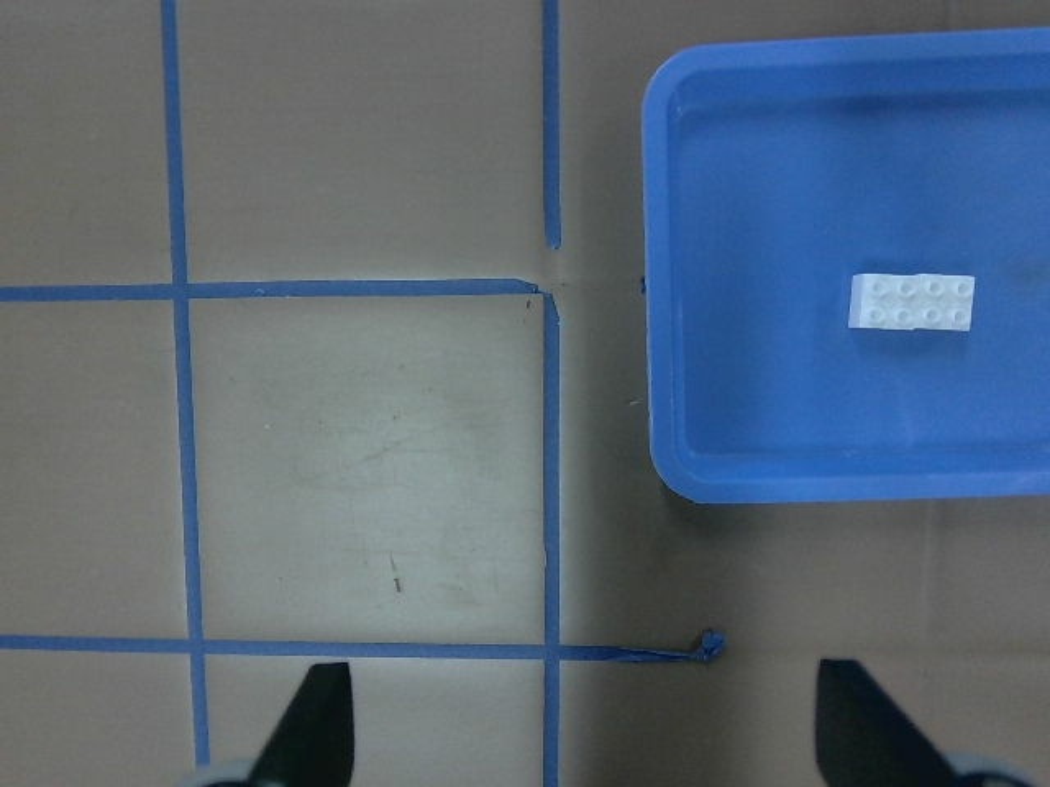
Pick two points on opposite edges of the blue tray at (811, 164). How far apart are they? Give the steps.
True size ≈ 26.0 cm
Opposite edges: (844, 37), (856, 496)
Apparent size = √((856 − 844)² + (496 − 37)²) = 459 px
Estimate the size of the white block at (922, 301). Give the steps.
True size ≈ 7.0 cm
Opposite edges: (851, 300), (972, 303)
Apparent size = √((972 − 851)² + (303 − 300)²) = 121 px
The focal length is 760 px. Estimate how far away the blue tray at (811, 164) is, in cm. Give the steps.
Depth = focal length × true size ÷ apparent size = 760 × 26.0 ÷ 459 = 43.1 cm
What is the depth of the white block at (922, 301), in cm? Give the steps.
Depth = focal length × true size ÷ apparent size = 760 × 7.0 ÷ 121 = 44.0 cm
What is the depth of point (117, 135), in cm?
48.6
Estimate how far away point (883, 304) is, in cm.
45.0
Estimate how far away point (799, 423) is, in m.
0.48
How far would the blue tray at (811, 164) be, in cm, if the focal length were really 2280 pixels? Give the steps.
Depth = focal length × true size ÷ apparent size = 2280 × 26.0 ÷ 459 = 129.2 cm
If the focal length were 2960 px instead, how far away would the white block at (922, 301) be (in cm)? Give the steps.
Depth = focal length × true size ÷ apparent size = 2960 × 7.0 ÷ 121 = 171.2 cm
